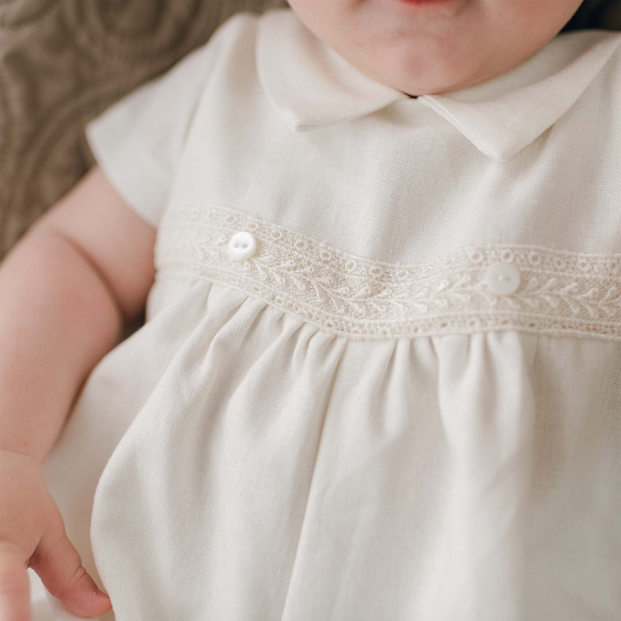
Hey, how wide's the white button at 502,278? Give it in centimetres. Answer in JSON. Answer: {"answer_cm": 1.0}
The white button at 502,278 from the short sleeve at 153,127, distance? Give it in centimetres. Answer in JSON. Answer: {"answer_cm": 14.5}
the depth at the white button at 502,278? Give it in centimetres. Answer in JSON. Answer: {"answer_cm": 31.9}
